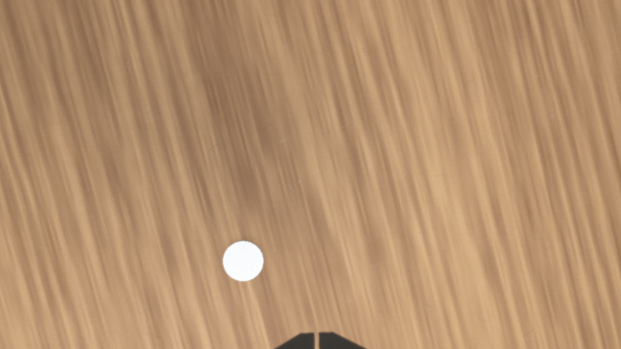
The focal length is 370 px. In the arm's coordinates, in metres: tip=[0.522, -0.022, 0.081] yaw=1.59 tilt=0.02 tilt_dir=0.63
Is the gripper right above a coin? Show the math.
Coin: at (243, 260)
Spot straight below the gripper: (310, 217)
Gap right in the image ~ -0.044 m
Gap up in the image ~ -0.026 m
Image right, in the arm's axes = (cos(yaw), sin(yaw)) = (cos(1.59), sin(1.59)) = (-0.019, 1.000)
Image up, in the arm's axes = (-sin(yaw), cos(yaw)) = (-1.000, -0.019)
Move = gap right * image right + gap up * image up = -0.044 * (-0.019, 1.000) + (-0.026) * (-1.000, -0.019) = (0.027, -0.044) m
New position = tip + move = (0.522, -0.022) + (0.027, -0.044) = (0.549, -0.066) m
Distance to move = sqrt(0.027**2 + (-0.044)**2) = 0.052 m
Lined up (within 0.02 m)? 0.052 >= 0.02, so no
